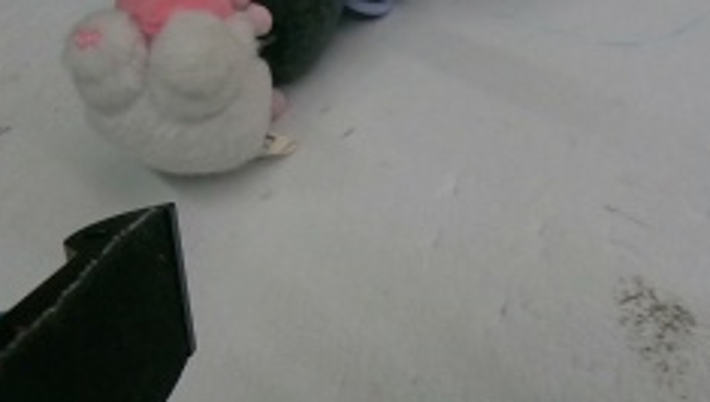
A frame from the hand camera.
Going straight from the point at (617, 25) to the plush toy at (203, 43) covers 5.6 inches.
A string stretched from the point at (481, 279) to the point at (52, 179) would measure 5.7 inches.
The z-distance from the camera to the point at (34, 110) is 9.8 inches.
